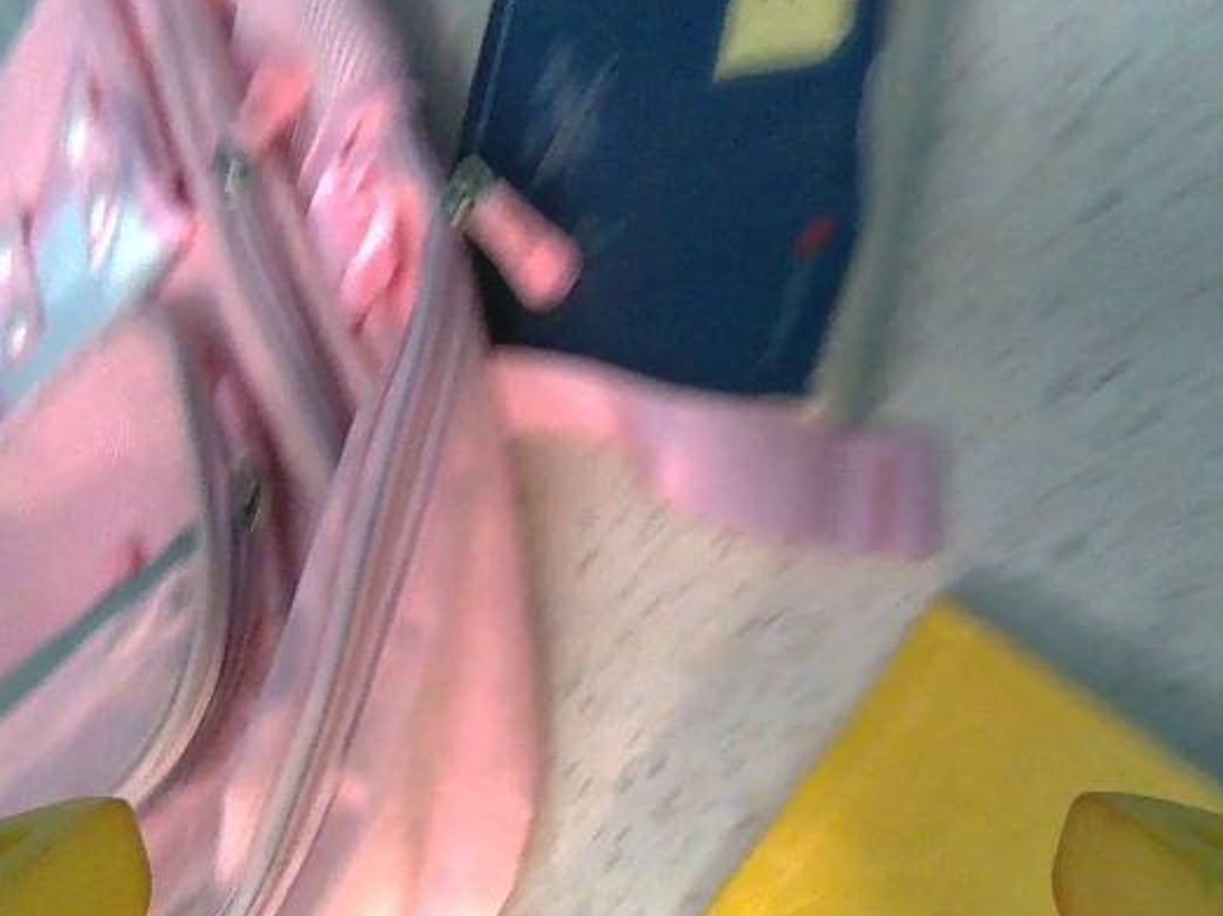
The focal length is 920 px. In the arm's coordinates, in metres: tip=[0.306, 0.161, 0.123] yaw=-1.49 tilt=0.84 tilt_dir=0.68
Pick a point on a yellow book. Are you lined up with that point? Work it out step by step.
Yellow book: pixel (1003, 870)
Going straight down, the gripper lands at: (876, 769)
Gap right in the image ≈ 0.022 m
Gap up in the image ≈ -0.017 m
Image right, in the arm's axes = (cos(yaw), sin(yaw)) = (cos(-1.49), sin(-1.49)) = (0.081, -0.997)
Image up, in the arm's axes = (-sin(yaw), cos(yaw)) = (0.997, 0.081)
Move = gap right · image right + gap up · image up = 0.022 · (0.081, -0.997) + (-0.017) · (0.997, 0.081) = (-0.015, -0.023) m
New position = tip + move = (0.306, 0.161) + (-0.015, -0.023) = (0.291, 0.138) m
Length of the move = √((-0.015)² + (-0.023)²) = 0.027 m
Lined up (within 0.02 m)? 0.027 ≥ 0.02, so no
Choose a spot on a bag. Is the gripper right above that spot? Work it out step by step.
Bag: pixel (183, 542)
Going straight down, the gripper lands at: (876, 769)
Gap right in the image ≈ -0.150 m
Gap up in the image ≈ 0.051 m
Image right, in the arm's axes = (cos(yaw), sin(yaw)) = (cos(-1.49), sin(-1.49)) = (0.081, -0.997)
Image up, in the arm's axes = (-sin(yaw), cos(yaw)) = (0.997, 0.081)
Move = gap right · image right + gap up · image up = -0.150 · (0.081, -0.997) + 0.051 · (0.997, 0.081) = (0.039, 0.154) m
New position = tip + move = (0.306, 0.161) + (0.039, 0.154) = (0.345, 0.315) m
Length of the move = √(0.039² + 0.154²) = 0.159 m
Lined up (within 0.02 m)? 0.159 ≥ 0.02, so no
